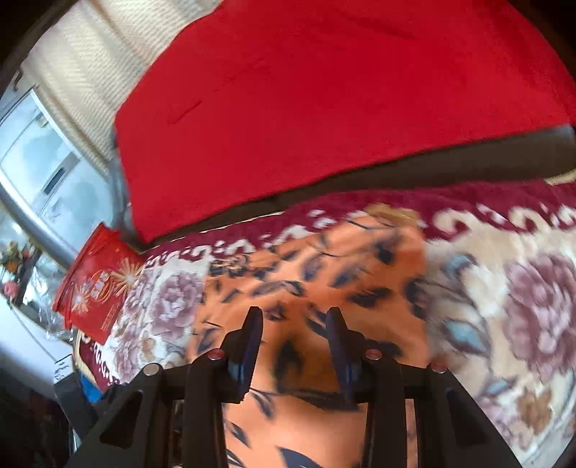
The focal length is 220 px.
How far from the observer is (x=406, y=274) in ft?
0.45

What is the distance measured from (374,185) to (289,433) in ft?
1.08

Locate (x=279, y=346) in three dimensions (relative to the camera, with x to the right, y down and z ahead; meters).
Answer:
(-0.009, 0.067, 0.146)

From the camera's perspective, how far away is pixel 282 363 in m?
0.14

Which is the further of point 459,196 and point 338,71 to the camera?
point 338,71

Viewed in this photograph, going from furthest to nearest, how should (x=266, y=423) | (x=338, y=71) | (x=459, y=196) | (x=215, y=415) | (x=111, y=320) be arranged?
(x=111, y=320)
(x=338, y=71)
(x=459, y=196)
(x=266, y=423)
(x=215, y=415)

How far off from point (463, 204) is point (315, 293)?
210 mm

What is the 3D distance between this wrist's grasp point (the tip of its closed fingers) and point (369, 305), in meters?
0.05

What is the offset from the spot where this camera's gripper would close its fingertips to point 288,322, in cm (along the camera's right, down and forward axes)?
(-0.3, 1.6, 2.7)

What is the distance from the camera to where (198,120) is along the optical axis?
16.06 inches

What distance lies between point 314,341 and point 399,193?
227 millimetres

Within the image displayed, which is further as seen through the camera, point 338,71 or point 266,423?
point 338,71

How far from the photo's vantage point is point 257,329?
10.5cm

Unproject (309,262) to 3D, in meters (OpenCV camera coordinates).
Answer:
(0.015, 0.009, 0.177)

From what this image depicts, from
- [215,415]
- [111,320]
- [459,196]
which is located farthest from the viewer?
[111,320]

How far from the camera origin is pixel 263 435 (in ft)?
0.35

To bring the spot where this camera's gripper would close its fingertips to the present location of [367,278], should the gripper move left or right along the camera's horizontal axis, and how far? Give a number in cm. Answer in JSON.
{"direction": "right", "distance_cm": 5.2}

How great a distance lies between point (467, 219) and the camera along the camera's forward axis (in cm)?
18.7

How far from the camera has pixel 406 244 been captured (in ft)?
0.48

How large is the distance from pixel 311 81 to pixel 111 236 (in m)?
0.69

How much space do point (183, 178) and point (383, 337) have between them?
0.54m

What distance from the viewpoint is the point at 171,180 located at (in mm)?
505

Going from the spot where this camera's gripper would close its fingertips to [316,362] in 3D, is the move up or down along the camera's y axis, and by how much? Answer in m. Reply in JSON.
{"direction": "down", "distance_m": 0.034}

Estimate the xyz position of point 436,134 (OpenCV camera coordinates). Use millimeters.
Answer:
(226, -184, 255)

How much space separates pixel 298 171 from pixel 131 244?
683 millimetres

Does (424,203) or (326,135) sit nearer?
(424,203)

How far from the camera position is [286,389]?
12.4 centimetres
